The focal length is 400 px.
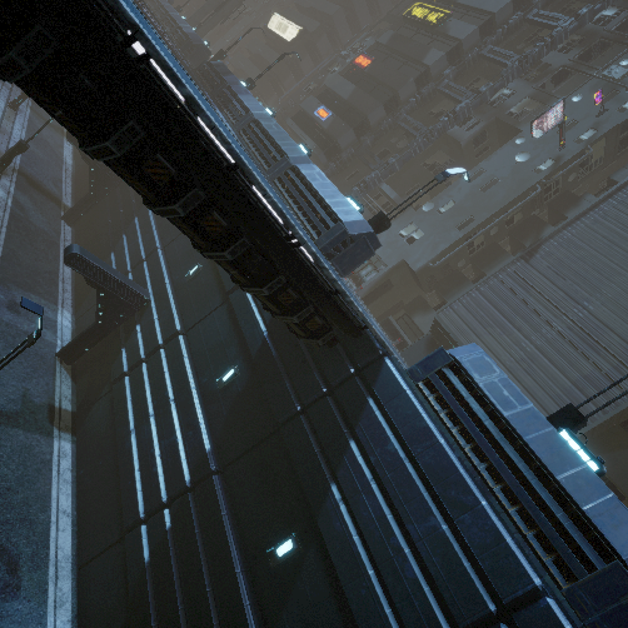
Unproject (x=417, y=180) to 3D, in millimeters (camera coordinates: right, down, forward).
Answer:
(8523, -10866, 33558)

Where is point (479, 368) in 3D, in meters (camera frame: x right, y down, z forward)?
(4.21, 1.41, 10.04)

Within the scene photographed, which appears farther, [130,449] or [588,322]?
[588,322]

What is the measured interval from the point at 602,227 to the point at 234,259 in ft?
69.5

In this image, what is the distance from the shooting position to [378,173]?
3080cm

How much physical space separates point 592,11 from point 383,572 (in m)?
37.9

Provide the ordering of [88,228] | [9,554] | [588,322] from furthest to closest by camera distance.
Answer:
[88,228], [588,322], [9,554]

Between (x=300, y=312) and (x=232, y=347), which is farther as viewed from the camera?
(x=232, y=347)

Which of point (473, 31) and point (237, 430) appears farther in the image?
point (473, 31)

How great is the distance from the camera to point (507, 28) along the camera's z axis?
32.6 m

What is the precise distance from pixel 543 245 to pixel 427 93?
18042mm

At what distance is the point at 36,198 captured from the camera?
81.9 feet

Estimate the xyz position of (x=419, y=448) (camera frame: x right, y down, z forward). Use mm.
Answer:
(2440, 3119, 9027)

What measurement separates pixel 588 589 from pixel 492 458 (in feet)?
8.80

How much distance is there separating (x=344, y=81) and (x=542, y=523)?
39.4m

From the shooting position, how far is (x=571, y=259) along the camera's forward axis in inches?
827

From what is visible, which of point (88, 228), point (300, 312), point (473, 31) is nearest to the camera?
point (300, 312)

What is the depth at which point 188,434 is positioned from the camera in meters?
12.6

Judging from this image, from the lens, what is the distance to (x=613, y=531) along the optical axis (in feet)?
23.8

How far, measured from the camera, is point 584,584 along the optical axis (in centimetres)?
688

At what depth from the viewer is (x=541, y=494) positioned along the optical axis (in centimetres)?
787

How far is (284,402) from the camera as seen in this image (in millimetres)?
11481

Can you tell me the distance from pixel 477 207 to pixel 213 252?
24.0m
